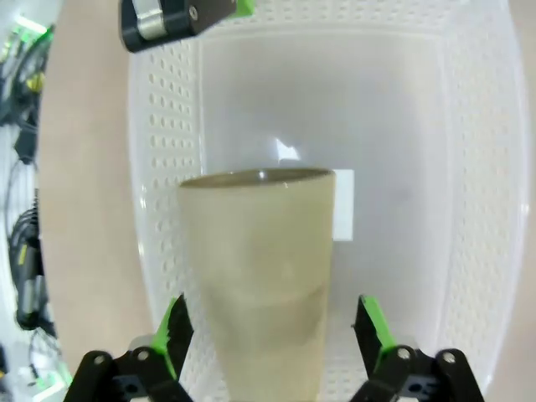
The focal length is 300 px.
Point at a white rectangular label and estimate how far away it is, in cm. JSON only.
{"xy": [343, 213], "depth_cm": 21.9}
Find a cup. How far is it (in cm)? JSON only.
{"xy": [257, 225], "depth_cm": 11.7}
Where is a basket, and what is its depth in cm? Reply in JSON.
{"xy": [397, 94], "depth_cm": 20.8}
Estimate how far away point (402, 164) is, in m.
0.211
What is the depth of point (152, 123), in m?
0.157
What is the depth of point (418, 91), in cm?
20.5
